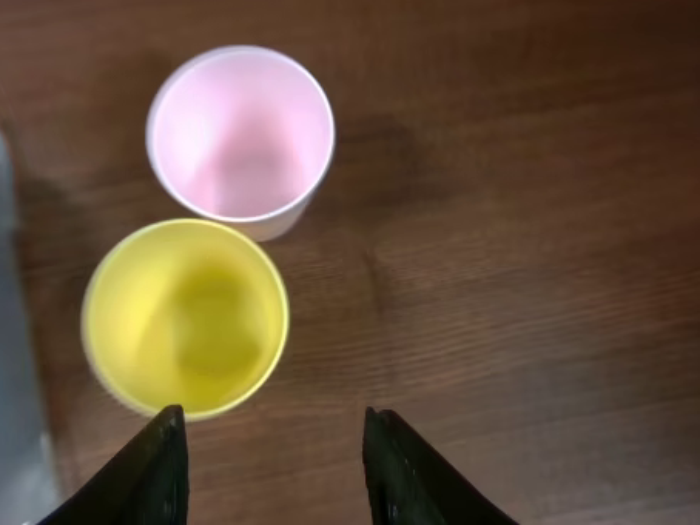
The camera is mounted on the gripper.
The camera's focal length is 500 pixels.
Query: How far to the left or right of where the gripper is pointing is the yellow cup? Roughly is fine.
Result: Left: 6 centimeters
Query: In gripper-forward terms, how far away is the yellow cup from the tips? Roughly is fine.
Result: 16 centimeters
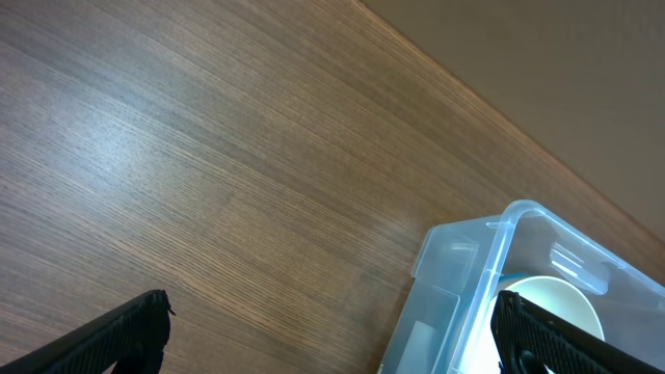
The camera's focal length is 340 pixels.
Query: How far to the left or right of where the gripper is pointing is the container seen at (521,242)? Roughly is fine.
Result: Right: 19 centimeters
Query: In gripper-forward terms, how far away is the container from the tips? Roughly is fine.
Result: 21 centimeters
